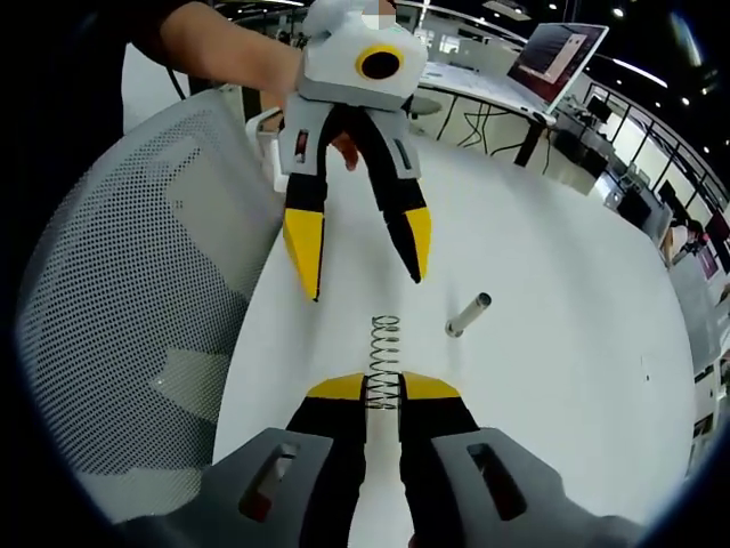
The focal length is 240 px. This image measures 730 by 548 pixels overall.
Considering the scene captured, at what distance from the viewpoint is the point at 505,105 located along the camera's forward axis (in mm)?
281

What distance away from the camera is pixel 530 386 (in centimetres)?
17.6

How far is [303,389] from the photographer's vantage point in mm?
161

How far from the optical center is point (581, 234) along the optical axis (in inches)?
13.42

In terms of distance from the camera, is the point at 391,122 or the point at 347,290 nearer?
the point at 391,122

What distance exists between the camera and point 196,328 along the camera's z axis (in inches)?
6.30

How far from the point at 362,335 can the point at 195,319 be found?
0.475 ft

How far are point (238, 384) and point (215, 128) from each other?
0.223m

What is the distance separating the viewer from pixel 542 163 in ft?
8.095

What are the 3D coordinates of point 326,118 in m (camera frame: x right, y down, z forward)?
(-0.030, -0.096, 0.129)

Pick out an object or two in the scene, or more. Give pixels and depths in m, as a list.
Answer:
- pin (468,314): 0.174 m
- spring (384,363): 0.182 m

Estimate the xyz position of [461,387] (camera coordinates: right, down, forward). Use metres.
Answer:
(0.072, 0.097, 0.174)

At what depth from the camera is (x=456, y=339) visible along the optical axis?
7.89 inches

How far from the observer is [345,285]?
22.0 centimetres

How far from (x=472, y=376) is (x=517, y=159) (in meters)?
0.635

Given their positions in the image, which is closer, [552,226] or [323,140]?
[323,140]

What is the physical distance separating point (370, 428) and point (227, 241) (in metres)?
0.201

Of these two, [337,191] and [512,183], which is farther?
[512,183]
